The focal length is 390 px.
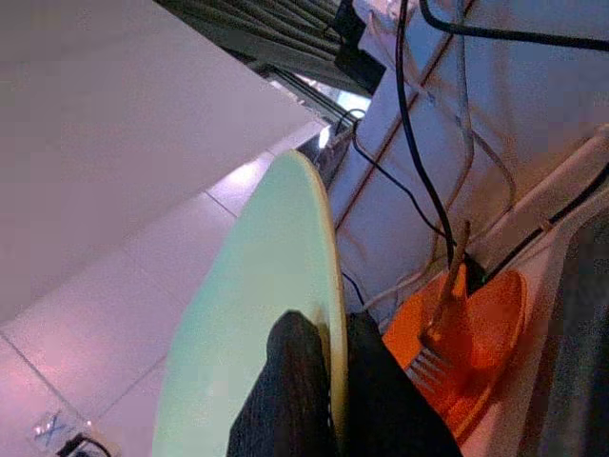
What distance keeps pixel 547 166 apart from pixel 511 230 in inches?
3.04

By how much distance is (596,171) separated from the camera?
1.091 ft

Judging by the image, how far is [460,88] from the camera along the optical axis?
37.7 centimetres

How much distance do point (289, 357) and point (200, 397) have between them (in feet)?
0.475

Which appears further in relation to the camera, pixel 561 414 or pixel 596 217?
pixel 596 217

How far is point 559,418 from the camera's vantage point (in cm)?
19.6

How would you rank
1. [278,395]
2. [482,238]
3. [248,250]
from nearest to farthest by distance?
[278,395], [248,250], [482,238]

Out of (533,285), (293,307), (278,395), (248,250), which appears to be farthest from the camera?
(533,285)

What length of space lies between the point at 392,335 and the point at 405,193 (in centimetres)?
18.8

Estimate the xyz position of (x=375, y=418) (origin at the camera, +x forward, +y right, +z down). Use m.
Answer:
(0.064, 0.012, 0.033)

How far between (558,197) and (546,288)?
0.129 m

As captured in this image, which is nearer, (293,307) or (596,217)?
(293,307)

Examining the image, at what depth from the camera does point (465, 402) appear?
0.916 ft

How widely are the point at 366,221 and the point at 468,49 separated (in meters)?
0.303

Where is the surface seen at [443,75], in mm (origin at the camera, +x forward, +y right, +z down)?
(378, 142, -147)

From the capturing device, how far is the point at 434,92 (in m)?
0.394

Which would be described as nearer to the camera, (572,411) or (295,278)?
(295,278)

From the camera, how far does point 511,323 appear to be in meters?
0.282

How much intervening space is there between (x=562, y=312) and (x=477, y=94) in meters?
0.231

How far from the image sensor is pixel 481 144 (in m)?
0.411

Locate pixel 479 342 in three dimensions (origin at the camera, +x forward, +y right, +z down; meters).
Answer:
(0.307, 0.144, 0.096)

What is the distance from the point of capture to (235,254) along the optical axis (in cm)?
18.9

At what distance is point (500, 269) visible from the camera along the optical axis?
401mm
